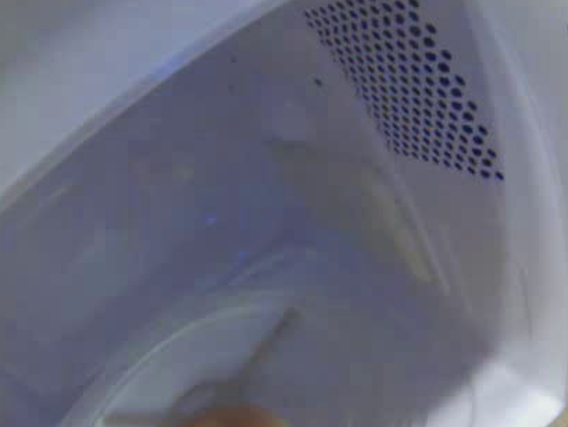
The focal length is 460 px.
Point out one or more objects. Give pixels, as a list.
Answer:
- round glass turntable (339, 416)
- perforated vent panel (408, 89)
- open microwave oven (145, 111)

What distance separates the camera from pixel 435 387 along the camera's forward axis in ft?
0.559

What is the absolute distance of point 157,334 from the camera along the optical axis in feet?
0.895

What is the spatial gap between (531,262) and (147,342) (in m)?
0.238

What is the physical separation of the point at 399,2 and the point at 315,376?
0.182 metres

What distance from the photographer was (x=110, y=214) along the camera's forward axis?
0.250 metres

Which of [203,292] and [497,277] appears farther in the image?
[203,292]

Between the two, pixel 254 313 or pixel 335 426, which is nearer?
pixel 335 426

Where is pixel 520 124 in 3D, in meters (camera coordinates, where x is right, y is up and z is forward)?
(0.057, 0.025, 0.092)

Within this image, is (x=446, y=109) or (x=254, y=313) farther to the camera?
(x=254, y=313)

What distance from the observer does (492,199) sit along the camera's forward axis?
12.0cm

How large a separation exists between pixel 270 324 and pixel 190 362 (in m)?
0.054

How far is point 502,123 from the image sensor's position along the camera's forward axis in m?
0.097

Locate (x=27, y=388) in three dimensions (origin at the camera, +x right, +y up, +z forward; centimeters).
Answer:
(-17.3, -13.5, 24.3)

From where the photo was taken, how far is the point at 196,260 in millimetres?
287

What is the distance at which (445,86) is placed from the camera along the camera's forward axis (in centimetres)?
10.5

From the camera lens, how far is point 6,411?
0.221m

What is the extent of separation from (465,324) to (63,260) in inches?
8.89
